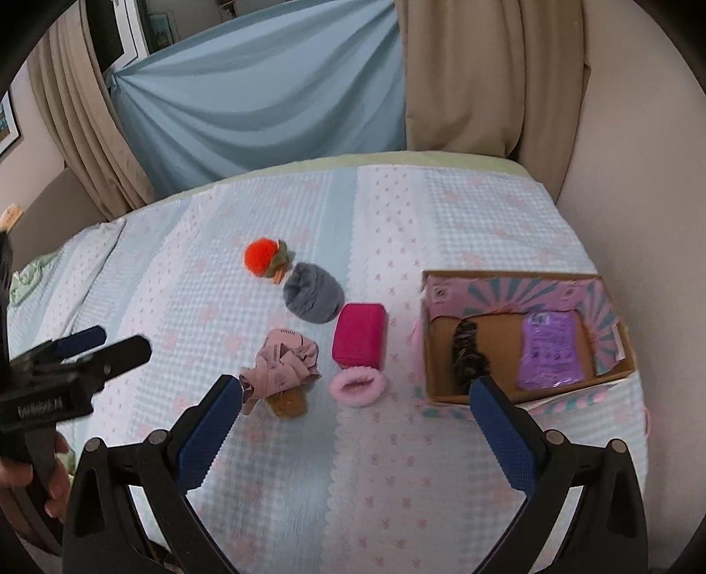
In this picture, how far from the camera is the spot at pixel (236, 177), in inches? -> roughly 31.9 in
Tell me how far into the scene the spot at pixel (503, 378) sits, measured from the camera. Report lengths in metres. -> roughly 0.335 m
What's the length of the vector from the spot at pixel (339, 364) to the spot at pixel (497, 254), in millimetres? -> roughly 358 mm
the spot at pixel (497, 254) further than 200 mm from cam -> yep
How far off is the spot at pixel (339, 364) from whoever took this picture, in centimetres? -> roughly 37.3 cm
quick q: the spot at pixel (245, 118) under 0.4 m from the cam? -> nope
